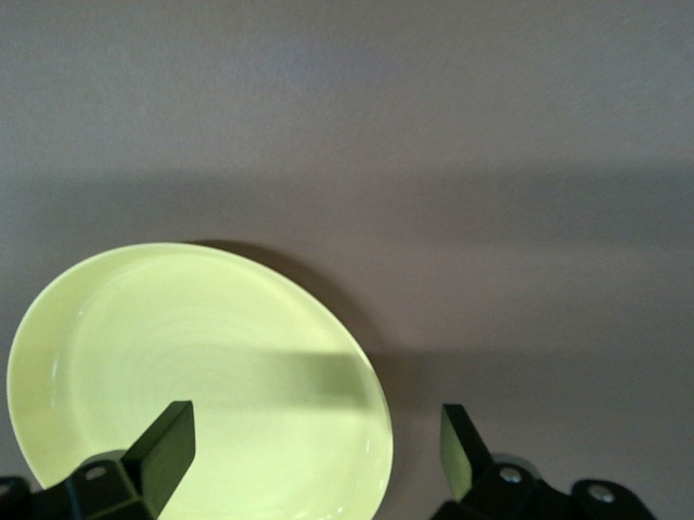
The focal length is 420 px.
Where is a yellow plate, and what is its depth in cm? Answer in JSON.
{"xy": [150, 325], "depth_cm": 19.7}
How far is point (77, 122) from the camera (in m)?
0.179
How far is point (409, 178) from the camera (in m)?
0.170
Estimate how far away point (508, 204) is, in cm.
16.8
